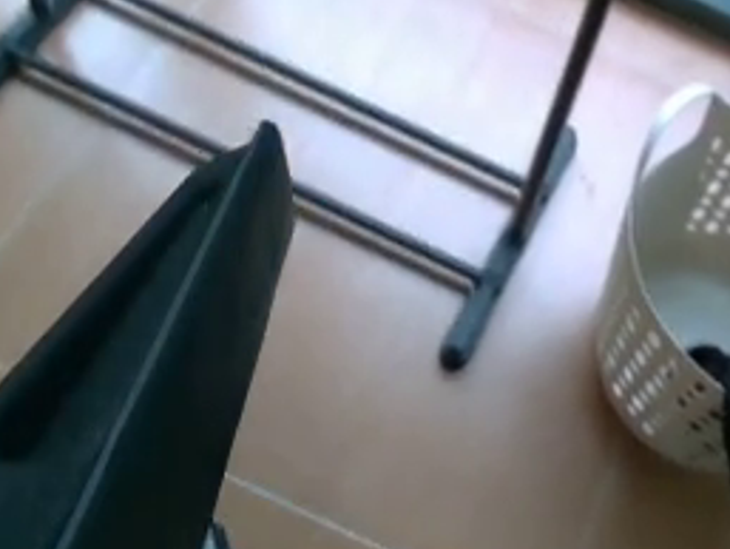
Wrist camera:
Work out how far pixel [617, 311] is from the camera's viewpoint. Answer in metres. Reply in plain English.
From the viewpoint of this photo, pixel [617, 311] is 1.022 m away.
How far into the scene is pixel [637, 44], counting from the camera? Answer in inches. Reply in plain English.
From the viewpoint of this photo, pixel [637, 44] is 53.6 in away.
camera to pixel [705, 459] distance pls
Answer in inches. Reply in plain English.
Measured from the camera, pixel [705, 459] is 41.2 in away.
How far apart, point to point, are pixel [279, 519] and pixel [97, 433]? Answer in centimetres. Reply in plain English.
The distance from pixel [279, 519] to pixel [97, 433] is 104.6 cm.
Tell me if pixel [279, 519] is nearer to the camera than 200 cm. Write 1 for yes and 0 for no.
1
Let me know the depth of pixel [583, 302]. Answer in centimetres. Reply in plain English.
The distance between the lens and pixel [583, 302] is 125.5 cm.
